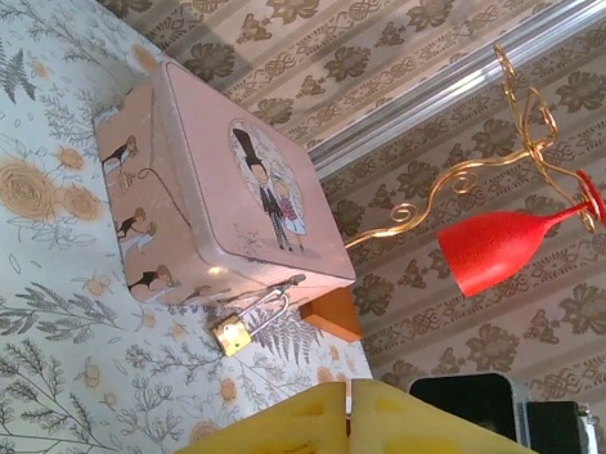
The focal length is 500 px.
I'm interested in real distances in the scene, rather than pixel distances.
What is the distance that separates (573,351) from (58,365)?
577mm

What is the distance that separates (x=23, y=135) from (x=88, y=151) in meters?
0.054

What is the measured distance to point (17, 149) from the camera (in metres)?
0.353

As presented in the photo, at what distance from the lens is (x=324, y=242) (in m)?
0.518

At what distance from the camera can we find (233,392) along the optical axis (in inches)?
16.67

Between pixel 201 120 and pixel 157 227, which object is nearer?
pixel 157 227

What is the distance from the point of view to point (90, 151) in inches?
16.35

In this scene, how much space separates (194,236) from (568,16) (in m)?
0.665

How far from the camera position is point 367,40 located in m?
0.692

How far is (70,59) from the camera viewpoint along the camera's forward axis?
17.62 inches

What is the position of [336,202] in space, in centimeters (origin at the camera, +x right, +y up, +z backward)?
(5.8, 4.2, -85.5)

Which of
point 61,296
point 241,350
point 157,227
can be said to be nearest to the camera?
point 61,296

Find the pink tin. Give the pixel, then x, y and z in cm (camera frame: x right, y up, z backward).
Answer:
(221, 190), at (-6.1, 2.7, -38.6)

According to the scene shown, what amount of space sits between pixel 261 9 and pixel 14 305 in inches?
17.68

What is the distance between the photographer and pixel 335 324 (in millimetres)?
617

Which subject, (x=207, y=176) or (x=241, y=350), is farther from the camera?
(x=241, y=350)

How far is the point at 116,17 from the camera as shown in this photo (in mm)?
549

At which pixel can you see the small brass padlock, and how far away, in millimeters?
(230,335), 429 millimeters

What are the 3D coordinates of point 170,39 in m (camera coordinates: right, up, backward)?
(-0.157, 0.224, -0.607)
